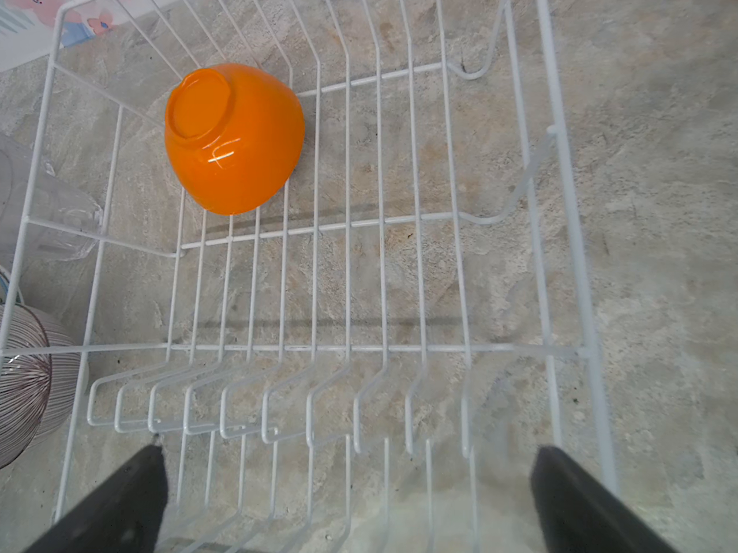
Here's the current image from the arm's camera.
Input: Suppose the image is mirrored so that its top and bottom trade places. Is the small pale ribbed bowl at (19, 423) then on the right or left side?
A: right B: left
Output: B
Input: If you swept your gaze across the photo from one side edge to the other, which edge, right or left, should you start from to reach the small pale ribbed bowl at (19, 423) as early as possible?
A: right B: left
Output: B
